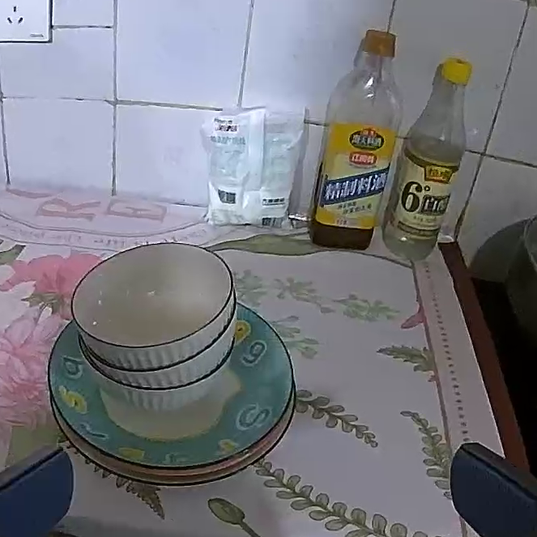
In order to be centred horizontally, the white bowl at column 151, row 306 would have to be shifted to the right.
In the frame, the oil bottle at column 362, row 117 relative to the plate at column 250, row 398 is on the right.
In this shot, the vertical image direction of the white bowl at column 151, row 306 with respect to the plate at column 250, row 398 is up.
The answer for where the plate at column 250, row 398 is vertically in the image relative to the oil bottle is down.
